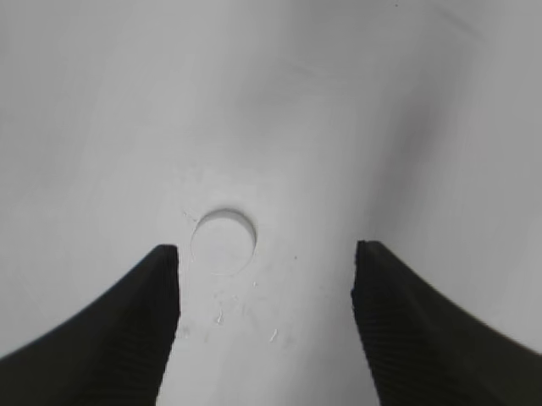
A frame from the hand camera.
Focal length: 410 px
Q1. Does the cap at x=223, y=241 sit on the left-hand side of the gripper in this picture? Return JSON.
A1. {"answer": true}

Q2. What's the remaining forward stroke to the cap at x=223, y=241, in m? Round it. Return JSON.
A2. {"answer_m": 0.12}

